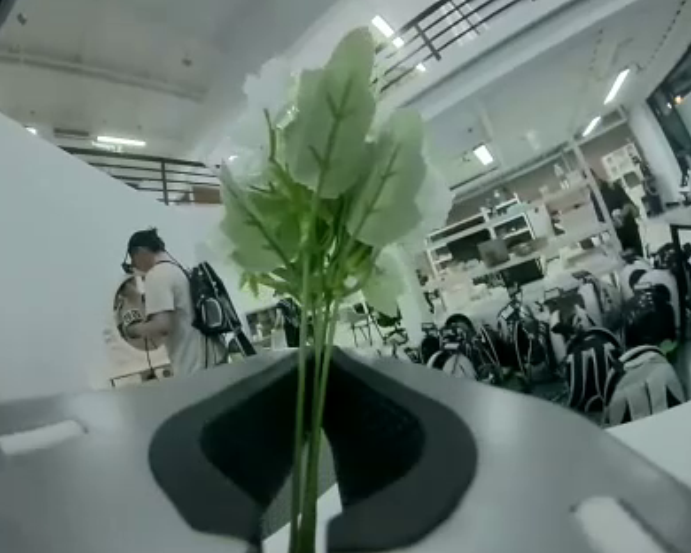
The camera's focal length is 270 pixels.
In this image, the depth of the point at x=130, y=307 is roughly 1.65 meters.
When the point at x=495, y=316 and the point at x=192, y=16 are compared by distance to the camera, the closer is the point at x=495, y=316.
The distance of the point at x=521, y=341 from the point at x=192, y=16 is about 6.09 meters.
